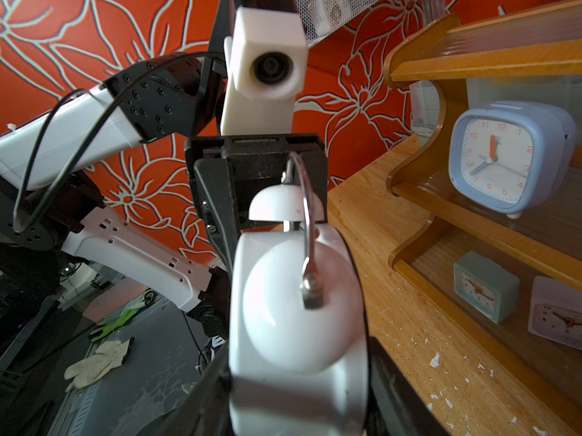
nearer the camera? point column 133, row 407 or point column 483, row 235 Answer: point column 483, row 235
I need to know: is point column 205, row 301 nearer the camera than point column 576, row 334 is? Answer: no
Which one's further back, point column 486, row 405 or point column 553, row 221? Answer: point column 486, row 405
